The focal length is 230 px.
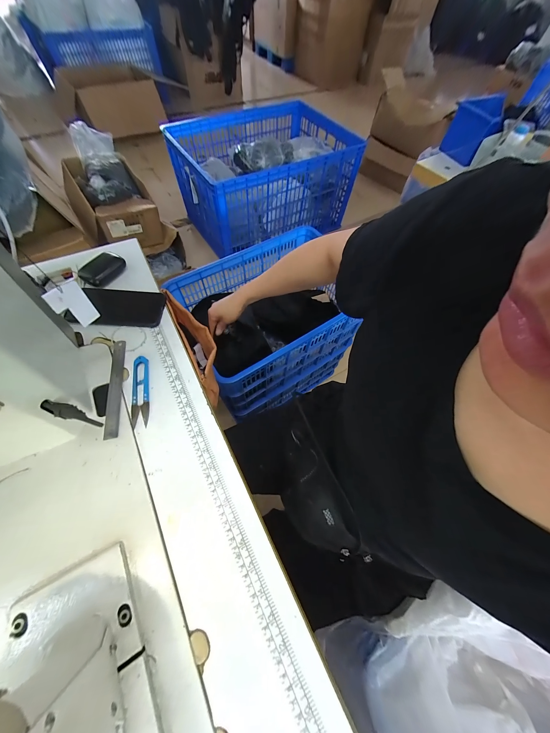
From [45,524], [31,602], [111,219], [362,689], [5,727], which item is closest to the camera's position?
[5,727]

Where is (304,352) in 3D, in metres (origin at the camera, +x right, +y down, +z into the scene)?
(0.096, -0.046, 0.756)

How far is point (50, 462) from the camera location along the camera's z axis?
0.306 m

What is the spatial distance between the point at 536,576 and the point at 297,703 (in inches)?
10.04

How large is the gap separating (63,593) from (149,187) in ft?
8.207

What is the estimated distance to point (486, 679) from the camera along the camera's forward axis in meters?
0.429

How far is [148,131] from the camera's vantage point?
1977 mm

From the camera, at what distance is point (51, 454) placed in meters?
0.311

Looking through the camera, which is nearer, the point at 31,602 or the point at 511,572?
the point at 511,572

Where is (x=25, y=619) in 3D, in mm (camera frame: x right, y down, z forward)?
(-245, 249, 230)

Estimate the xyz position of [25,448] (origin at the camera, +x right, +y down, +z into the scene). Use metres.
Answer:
(-0.323, 0.106, 0.303)

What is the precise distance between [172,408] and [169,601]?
0.225m

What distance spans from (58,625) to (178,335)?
36.6cm

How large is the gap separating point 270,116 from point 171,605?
234.5cm

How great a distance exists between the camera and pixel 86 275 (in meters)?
0.443

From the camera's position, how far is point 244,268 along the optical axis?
0.858 m

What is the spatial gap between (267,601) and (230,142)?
2360mm

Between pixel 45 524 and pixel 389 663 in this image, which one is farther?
pixel 389 663

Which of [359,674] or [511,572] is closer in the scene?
[511,572]

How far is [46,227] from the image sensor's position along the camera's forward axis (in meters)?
1.051

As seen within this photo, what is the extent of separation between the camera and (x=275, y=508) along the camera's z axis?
1.435 ft

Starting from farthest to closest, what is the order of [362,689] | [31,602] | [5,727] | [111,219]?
[111,219]
[362,689]
[31,602]
[5,727]

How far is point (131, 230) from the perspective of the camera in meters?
1.201
